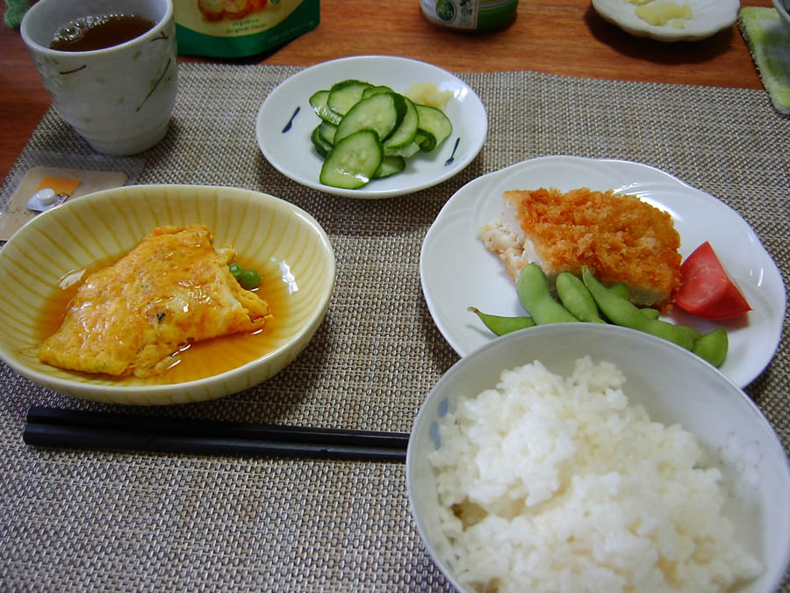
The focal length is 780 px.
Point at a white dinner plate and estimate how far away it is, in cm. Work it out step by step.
Pixel: (691, 217)
Edges: (425, 238), (778, 272)
Size in pixels = sqrt((778 - 425)^2 + (272 - 238)^2) = 355 px
Physical size: about 18.6 cm
Distance = focal length * physical size / size in pixels = 780 * 18.6 / 355 = 40.9 cm
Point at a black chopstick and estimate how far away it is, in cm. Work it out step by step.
Pixel: (204, 435)
Edges: (25, 427), (407, 445)
Size in pixels = sqrt((407 - 25)^2 + (445 - 427)^2) = 382 px
Physical size: about 17.6 cm
Distance = focal length * physical size / size in pixels = 780 * 17.6 / 382 = 35.9 cm
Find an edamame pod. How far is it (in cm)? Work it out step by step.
Pixel: (633, 314)
Edges: (583, 278), (692, 348)
Size in pixels = sqrt((692 - 583)^2 + (348 - 278)^2) = 130 px
Physical size: about 6.1 cm
Distance = focal length * physical size / size in pixels = 780 * 6.1 / 130 = 36.6 cm
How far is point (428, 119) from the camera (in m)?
0.486
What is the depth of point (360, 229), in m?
0.457
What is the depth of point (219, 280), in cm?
39.0
